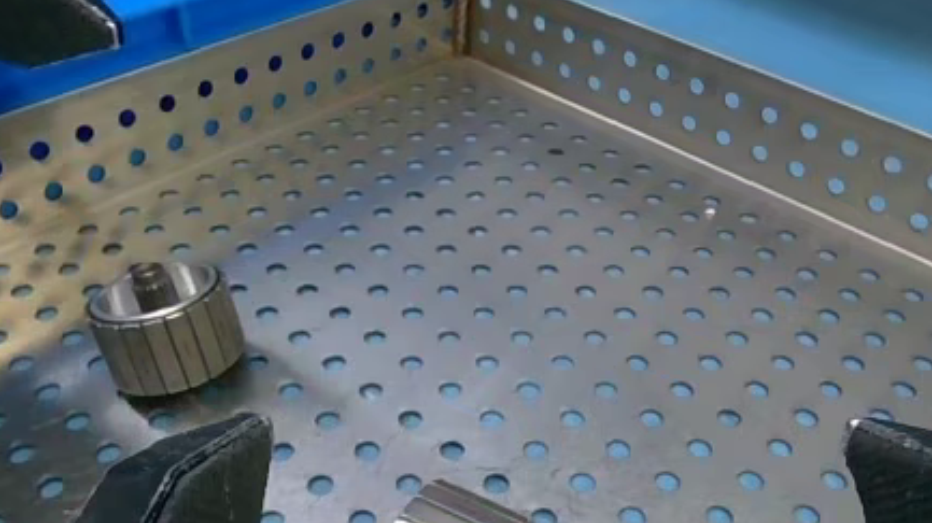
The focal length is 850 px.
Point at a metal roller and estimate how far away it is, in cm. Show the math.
Position in the image: (166, 328)
Edge pixels: (102, 351), (232, 299)
Size in pixels = sqrt((232 - 102)^2 + (351 - 299)^2) = 140 px
Actual size: about 3.5 cm
Distance from the camera = focal length * actual size / size in pixels = 850 * 3.5 / 140 = 21.2 cm
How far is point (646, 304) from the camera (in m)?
0.26
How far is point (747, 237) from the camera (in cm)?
29.1
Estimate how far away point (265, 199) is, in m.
0.30
